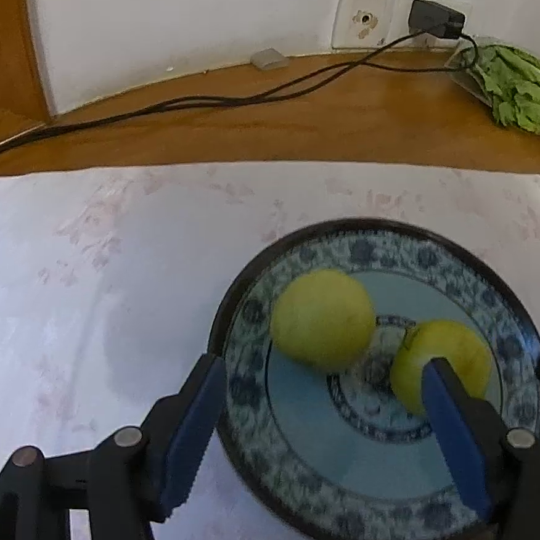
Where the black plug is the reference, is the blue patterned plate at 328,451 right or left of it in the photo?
Left.
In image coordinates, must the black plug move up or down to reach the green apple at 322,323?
Down.
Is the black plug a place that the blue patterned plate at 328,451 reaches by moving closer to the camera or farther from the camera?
Farther.
